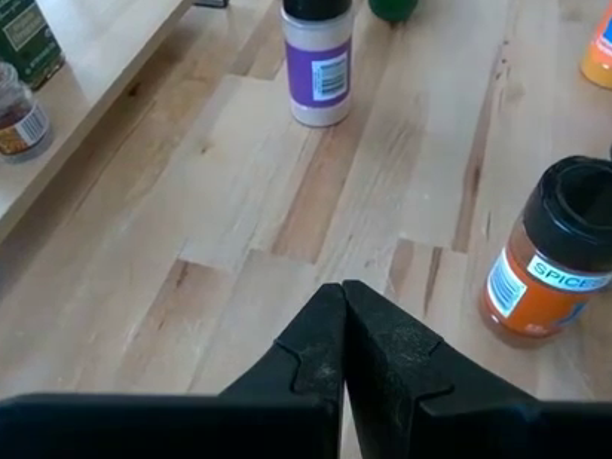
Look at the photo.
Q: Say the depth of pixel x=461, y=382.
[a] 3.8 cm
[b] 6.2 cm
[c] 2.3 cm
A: [b] 6.2 cm
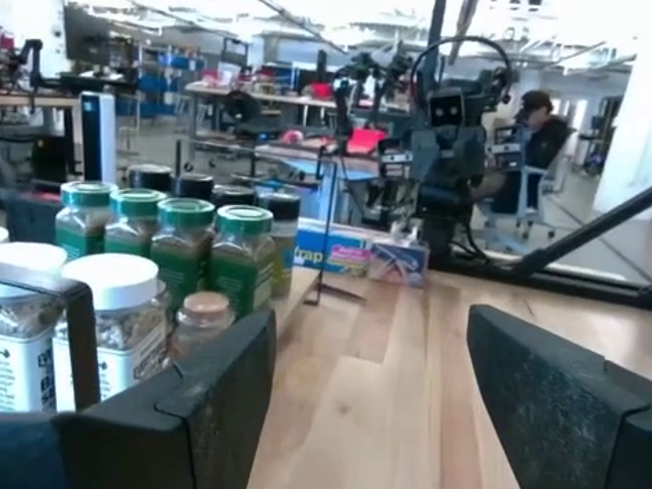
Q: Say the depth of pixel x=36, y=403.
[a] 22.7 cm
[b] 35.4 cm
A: [a] 22.7 cm
